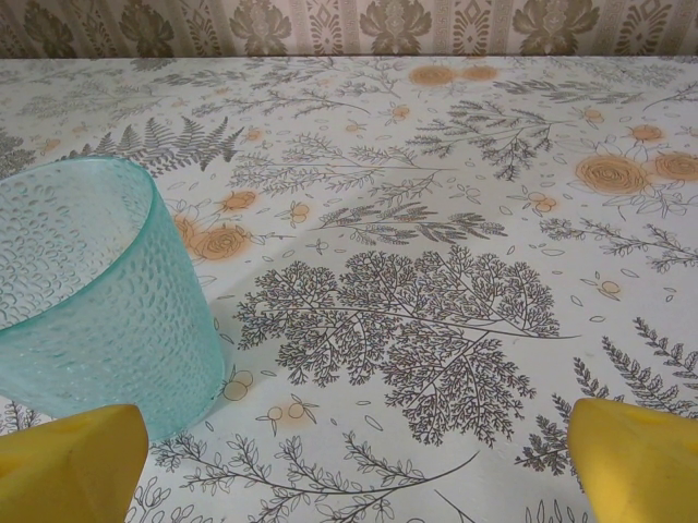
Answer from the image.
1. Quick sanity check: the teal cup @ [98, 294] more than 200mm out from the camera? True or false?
False
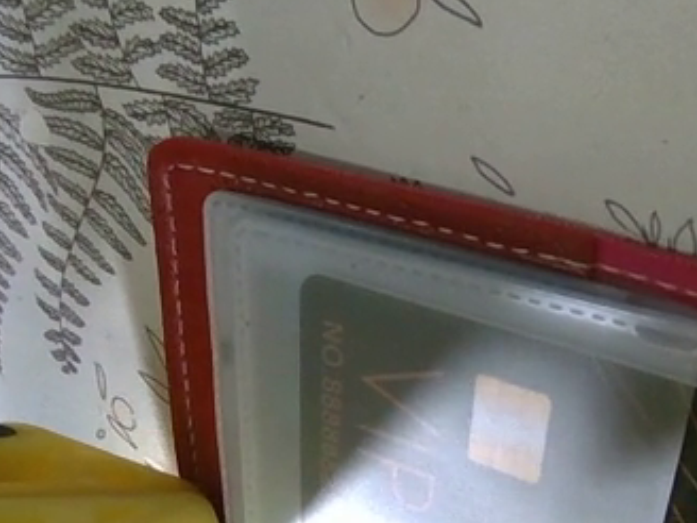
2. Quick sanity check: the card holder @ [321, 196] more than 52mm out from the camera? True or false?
True
